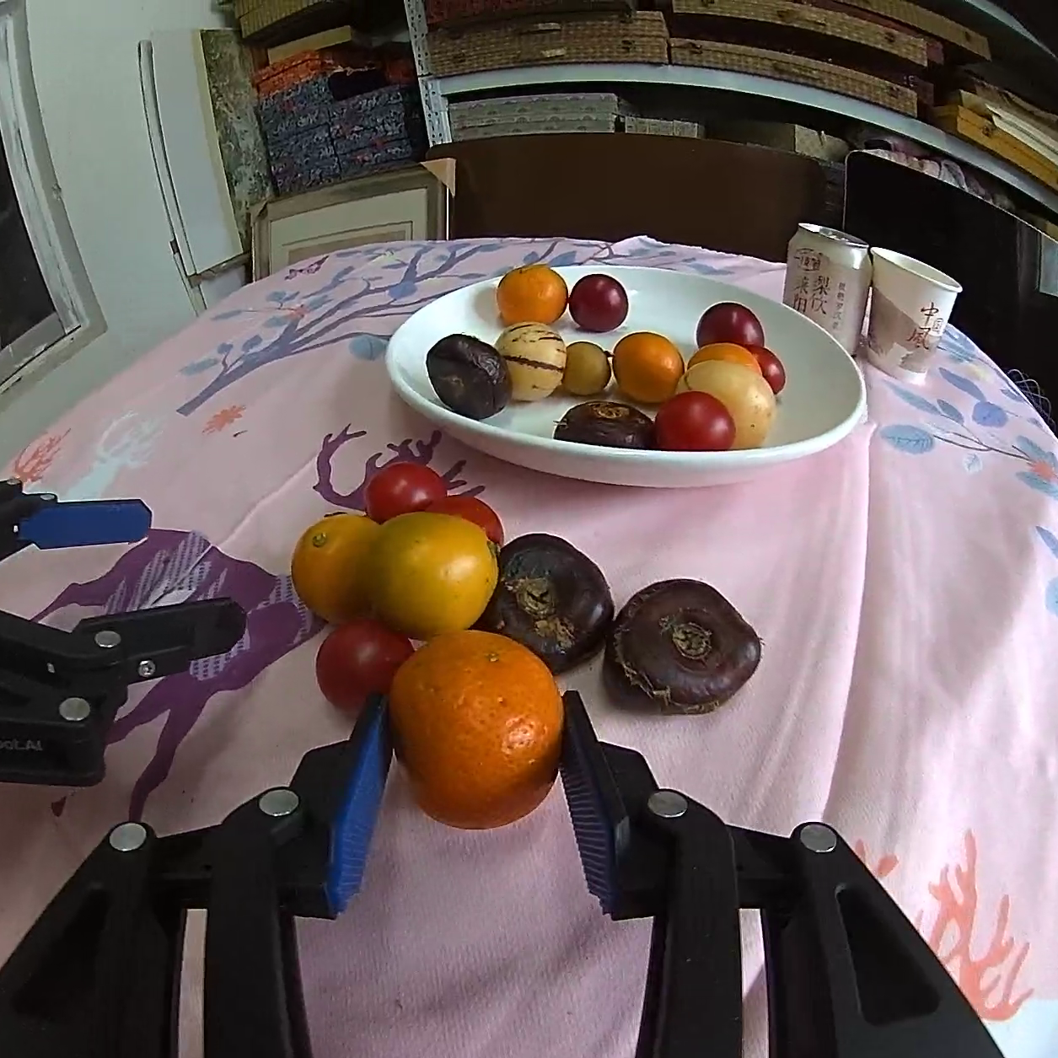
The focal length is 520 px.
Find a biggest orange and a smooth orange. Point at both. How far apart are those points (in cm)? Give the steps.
Biggest orange: pixel (474, 706), depth ≈ 10.2 cm
Smooth orange: pixel (530, 294), depth ≈ 28.8 cm
Offset across the image ≈ 20.3 cm
Depth offset = 28.8 - 10.2 = 18.6 cm
Total distance = √(offset across the image² + depth offset²) = √(20.3² + 18.6²) = 27.5 cm
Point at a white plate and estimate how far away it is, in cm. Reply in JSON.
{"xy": [820, 401], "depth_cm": 21.0}
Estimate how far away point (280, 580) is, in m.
0.199
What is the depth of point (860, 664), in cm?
13.6
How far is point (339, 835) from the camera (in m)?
0.071
